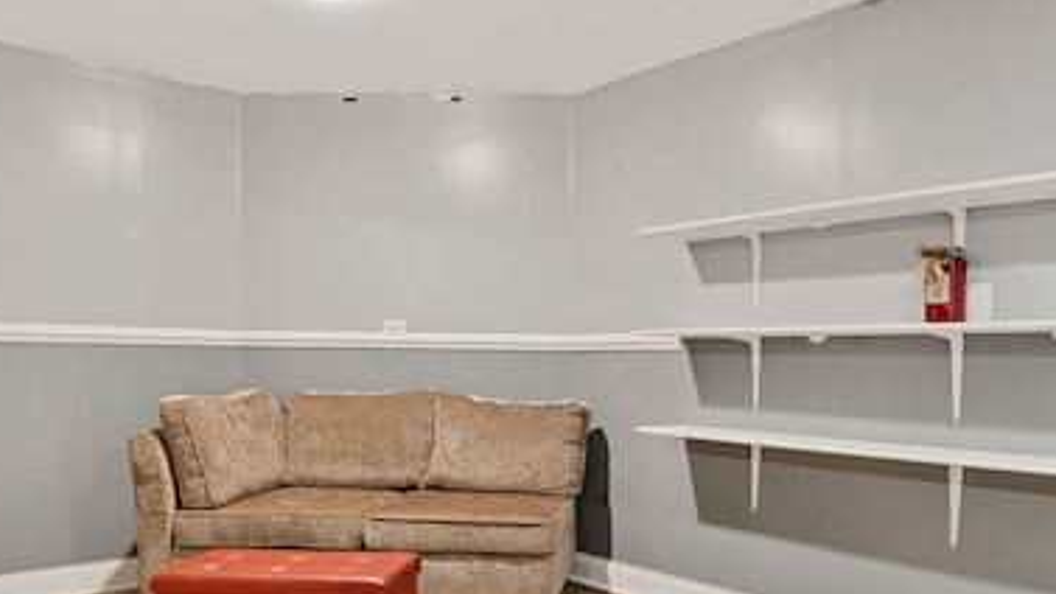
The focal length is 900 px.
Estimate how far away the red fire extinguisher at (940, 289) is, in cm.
284.8
